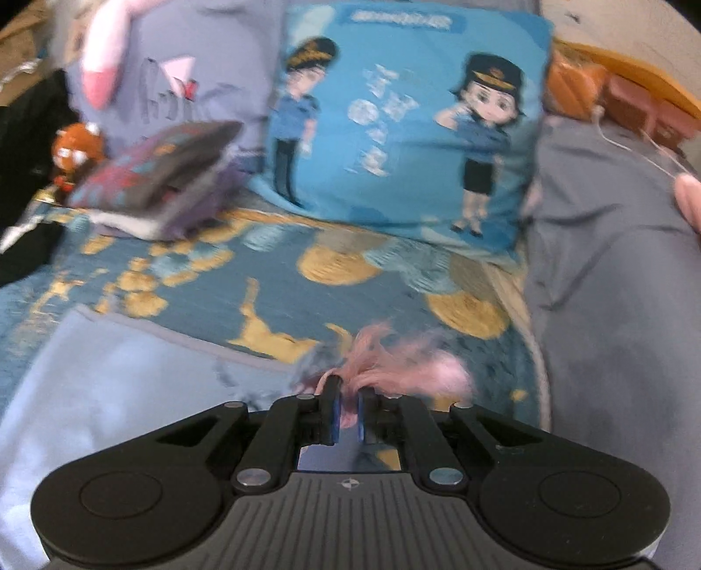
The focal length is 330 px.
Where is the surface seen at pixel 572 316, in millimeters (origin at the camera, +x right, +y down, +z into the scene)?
(182, 11, 224)

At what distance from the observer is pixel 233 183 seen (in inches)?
18.64

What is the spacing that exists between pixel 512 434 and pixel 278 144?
0.450 m

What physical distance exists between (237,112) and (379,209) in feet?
1.255

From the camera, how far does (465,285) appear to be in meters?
0.339

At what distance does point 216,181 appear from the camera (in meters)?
0.436

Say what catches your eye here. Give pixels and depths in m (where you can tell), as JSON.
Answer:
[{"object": "folded dark garment", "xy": [162, 175], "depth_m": 0.333}, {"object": "blue cushion", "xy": [408, 122], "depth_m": 0.339}, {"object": "scarf", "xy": [394, 364]}, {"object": "bedspread", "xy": [263, 280], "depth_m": 0.342}]

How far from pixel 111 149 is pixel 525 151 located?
3.194ft

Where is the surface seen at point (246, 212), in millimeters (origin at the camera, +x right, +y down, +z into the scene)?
(-151, -130, 434)

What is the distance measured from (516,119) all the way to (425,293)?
0.834 ft

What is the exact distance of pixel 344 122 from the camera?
357mm

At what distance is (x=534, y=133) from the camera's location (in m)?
0.328

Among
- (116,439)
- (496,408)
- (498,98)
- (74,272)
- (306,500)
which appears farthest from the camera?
(74,272)

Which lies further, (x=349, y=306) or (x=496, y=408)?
(x=349, y=306)

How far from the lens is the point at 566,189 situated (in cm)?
23.5

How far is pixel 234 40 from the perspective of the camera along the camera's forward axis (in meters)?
0.430

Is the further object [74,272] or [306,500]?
[74,272]

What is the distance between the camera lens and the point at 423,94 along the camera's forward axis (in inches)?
12.80
